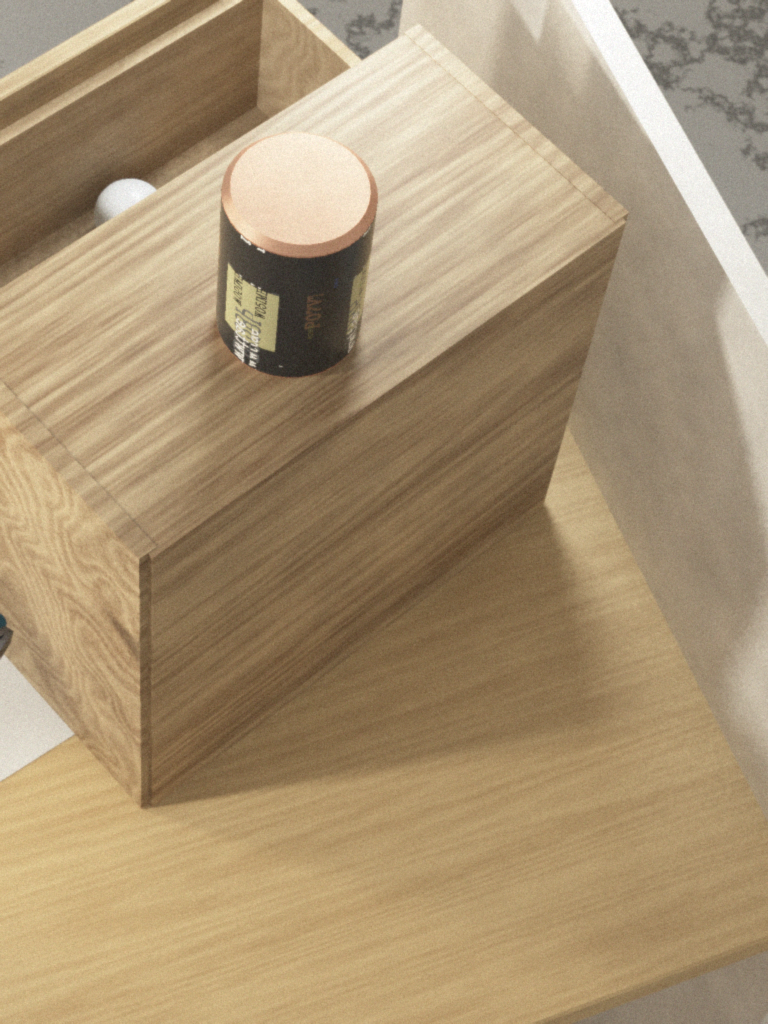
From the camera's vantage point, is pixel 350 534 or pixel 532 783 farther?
pixel 532 783

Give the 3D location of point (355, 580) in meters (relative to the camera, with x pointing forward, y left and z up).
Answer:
(1.325, 0.016, -0.040)

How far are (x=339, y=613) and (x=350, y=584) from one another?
3.0 centimetres

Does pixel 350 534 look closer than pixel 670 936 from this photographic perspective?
Yes

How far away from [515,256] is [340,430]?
0.142 metres

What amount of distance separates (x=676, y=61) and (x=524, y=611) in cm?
123.8

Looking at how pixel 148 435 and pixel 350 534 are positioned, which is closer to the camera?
pixel 148 435

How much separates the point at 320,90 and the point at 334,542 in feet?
0.810

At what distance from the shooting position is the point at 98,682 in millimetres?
1271

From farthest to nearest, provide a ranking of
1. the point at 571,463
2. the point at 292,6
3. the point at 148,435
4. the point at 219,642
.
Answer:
the point at 571,463, the point at 292,6, the point at 219,642, the point at 148,435

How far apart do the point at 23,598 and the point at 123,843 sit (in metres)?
0.163

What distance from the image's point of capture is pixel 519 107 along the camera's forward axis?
1.437 m

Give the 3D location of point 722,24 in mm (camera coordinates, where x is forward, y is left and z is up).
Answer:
(2559, -378, 545)

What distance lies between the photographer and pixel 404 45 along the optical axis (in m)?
1.271

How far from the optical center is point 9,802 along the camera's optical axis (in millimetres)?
1351

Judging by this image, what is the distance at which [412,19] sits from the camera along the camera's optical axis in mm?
1579

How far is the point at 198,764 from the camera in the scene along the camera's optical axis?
1361 mm

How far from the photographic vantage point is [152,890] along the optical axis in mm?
1332

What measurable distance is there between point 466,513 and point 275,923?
268 mm

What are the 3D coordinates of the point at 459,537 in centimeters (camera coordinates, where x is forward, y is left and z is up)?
(140.5, -4.6, -1.6)

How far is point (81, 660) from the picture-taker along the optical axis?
1.272 metres

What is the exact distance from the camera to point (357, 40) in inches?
98.42

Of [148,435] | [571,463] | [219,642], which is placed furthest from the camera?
[571,463]
